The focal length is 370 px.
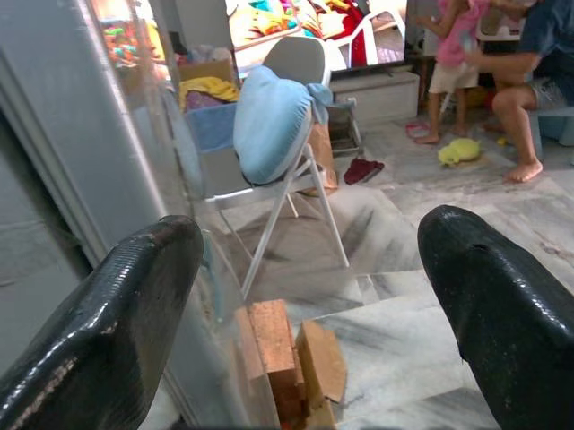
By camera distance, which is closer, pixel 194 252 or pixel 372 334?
pixel 194 252

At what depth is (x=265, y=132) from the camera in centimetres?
98.2

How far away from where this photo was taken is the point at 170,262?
80 mm

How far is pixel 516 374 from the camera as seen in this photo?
0.065 metres

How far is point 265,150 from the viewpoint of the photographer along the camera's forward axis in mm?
967

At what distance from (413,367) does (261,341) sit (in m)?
0.421

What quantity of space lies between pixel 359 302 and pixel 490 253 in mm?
1148

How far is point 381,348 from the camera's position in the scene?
1018 mm

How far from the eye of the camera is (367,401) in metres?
0.901

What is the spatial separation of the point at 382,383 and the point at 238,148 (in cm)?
78.2

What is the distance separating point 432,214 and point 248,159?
0.943m

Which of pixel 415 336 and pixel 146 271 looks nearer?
pixel 146 271

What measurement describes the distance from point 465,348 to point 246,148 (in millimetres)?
1019

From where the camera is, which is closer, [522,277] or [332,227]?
[522,277]

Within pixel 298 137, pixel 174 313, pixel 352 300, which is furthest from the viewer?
pixel 352 300

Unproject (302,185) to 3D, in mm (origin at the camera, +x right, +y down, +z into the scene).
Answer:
(42, -84, 1091)

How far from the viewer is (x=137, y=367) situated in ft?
0.217

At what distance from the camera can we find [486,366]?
0.239ft

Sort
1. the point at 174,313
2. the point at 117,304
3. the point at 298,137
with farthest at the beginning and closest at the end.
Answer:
the point at 298,137, the point at 174,313, the point at 117,304

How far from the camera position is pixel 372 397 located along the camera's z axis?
90.9cm

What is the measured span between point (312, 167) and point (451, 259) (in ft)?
3.205

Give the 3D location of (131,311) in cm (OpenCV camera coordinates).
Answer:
(-2.7, 1.7, 6.3)

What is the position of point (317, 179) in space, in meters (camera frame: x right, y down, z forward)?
(0.085, -0.101, 1.071)
